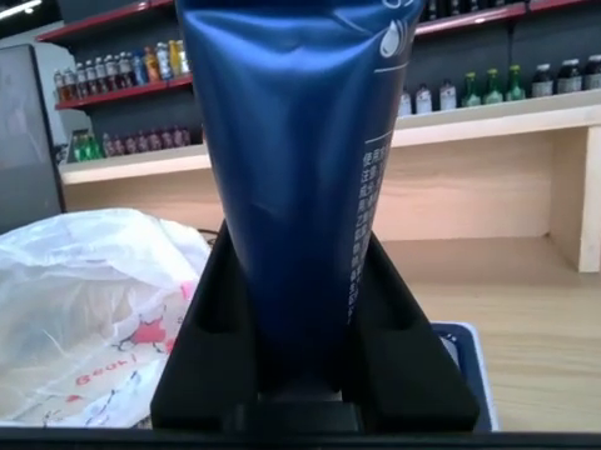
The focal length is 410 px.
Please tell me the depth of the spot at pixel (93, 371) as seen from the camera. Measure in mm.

Looks like 410 mm.

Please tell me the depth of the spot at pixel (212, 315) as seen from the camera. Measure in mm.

Looks like 84 mm.

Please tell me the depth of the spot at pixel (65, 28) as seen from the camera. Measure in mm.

Looks like 2118 mm.

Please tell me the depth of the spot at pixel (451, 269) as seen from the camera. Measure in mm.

Looks like 511 mm.

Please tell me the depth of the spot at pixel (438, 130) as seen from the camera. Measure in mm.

Looks like 462 mm.

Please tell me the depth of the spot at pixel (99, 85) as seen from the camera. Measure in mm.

Looks like 2166 mm.

